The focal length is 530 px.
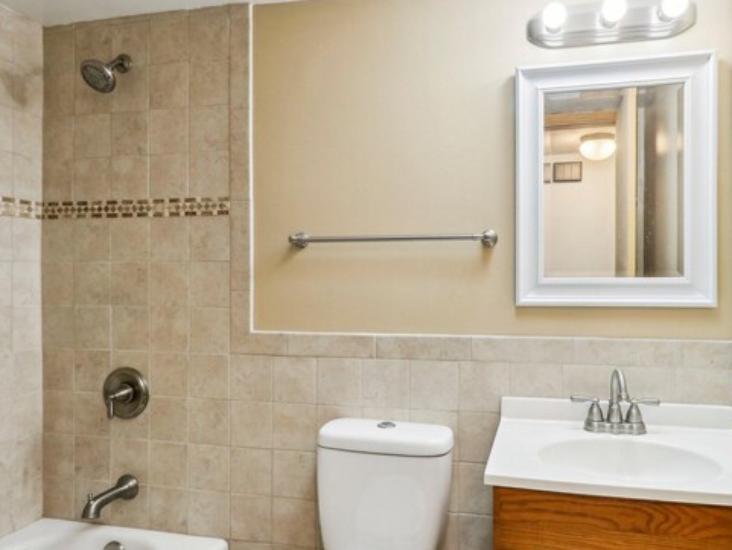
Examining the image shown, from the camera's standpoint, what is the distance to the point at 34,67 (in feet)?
6.77

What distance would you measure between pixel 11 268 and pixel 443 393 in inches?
61.9

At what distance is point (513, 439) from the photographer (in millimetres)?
1397

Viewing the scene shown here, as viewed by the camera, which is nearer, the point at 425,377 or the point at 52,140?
the point at 425,377

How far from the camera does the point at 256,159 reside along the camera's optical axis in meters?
1.85

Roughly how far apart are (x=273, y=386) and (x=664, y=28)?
5.37 ft

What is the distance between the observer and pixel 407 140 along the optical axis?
5.60ft

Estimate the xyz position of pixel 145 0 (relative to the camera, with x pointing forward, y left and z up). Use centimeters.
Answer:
(189, 75, 93)

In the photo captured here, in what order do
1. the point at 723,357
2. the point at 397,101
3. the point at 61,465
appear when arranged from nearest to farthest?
the point at 723,357 < the point at 397,101 < the point at 61,465

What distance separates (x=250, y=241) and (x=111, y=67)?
774 millimetres

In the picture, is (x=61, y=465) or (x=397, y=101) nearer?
(x=397, y=101)

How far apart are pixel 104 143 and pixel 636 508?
2.04 meters

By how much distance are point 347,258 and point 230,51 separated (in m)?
0.83

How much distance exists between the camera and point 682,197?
1.45 metres

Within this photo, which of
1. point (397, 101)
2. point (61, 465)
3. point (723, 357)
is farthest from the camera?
point (61, 465)

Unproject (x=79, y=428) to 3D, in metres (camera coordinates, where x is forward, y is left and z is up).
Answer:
(2.03, 1.05, -0.57)

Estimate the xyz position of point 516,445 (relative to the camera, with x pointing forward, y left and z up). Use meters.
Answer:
(1.35, -0.40, -0.45)

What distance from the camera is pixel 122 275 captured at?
198 centimetres

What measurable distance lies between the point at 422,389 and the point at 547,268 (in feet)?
1.78

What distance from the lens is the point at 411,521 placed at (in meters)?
1.48

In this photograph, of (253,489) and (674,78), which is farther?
(253,489)

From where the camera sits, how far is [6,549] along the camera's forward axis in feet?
6.03

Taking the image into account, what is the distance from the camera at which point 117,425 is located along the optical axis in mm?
1982
